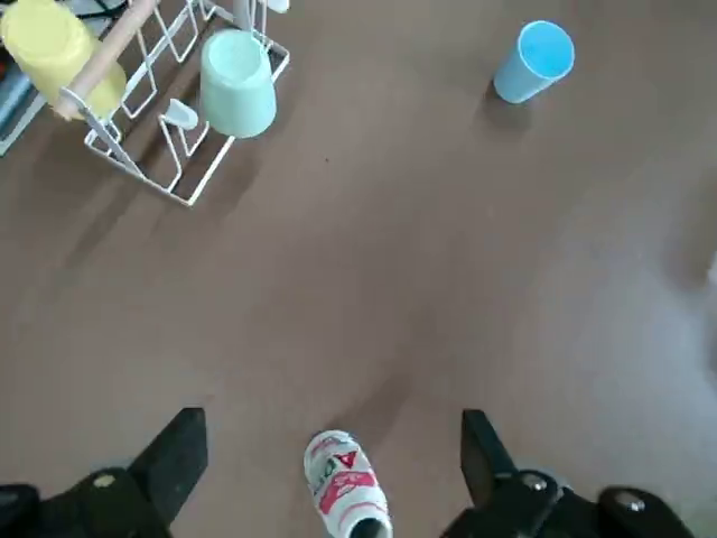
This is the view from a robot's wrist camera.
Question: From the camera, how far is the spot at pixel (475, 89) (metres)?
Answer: Roughly 0.596 m from the viewpoint.

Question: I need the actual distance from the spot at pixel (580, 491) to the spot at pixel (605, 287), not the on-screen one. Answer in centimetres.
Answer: The distance is about 27.6 cm.

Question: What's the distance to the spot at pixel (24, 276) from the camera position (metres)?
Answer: The depth is 0.461 m.

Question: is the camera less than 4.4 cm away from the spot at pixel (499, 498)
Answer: No.

